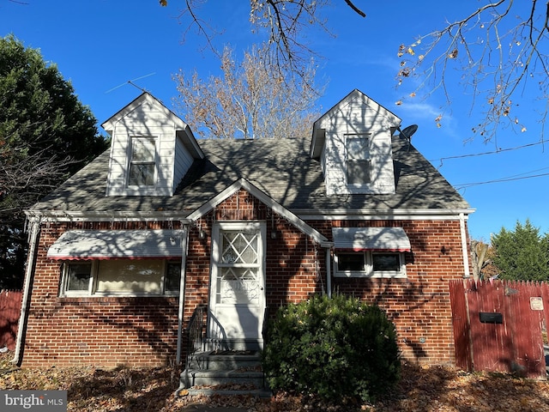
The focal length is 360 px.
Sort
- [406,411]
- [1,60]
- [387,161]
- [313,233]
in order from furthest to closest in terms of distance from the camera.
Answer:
1. [1,60]
2. [387,161]
3. [313,233]
4. [406,411]

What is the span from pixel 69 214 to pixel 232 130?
1429 centimetres

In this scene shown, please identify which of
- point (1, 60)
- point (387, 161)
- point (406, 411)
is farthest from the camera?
point (1, 60)

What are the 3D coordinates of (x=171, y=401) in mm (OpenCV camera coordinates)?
(-1680, 3198, 5980)

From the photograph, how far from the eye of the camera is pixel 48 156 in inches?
640

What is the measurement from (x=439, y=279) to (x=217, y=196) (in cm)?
555

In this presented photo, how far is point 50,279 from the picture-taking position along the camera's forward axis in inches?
343

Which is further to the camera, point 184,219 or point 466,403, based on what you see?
point 184,219

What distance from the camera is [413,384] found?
22.5ft

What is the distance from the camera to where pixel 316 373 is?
18.2ft

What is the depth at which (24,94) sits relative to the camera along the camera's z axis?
1551 centimetres

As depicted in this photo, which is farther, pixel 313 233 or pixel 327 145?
pixel 327 145

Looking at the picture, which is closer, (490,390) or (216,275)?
(490,390)

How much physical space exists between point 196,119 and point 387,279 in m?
17.6

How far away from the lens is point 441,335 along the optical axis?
838 cm

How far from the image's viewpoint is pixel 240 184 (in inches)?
324

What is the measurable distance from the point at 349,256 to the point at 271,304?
235 centimetres

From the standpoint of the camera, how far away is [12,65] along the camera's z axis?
16.1m

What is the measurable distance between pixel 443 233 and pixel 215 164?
272 inches

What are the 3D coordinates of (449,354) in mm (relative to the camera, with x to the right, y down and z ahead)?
(3981, 3377, 8281)

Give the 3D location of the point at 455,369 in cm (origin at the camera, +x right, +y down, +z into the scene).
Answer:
(393, 354, 791)

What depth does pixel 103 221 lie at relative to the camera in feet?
29.8

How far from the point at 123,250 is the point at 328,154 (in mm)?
5837
